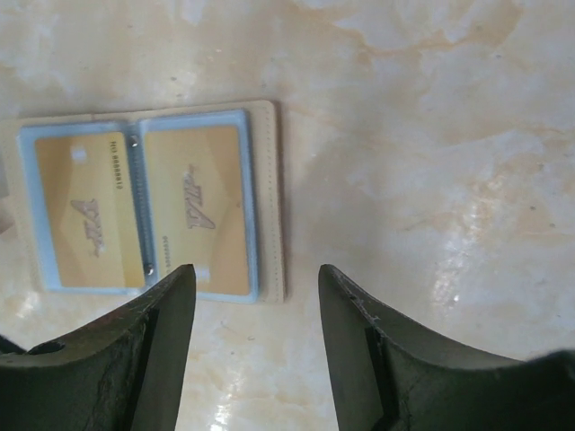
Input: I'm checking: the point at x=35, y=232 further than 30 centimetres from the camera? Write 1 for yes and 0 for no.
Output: 0
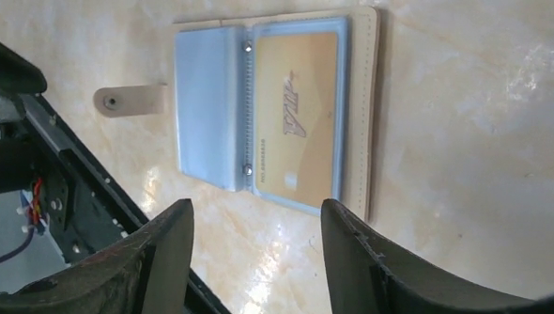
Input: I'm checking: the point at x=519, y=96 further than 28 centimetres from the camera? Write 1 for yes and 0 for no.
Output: 0
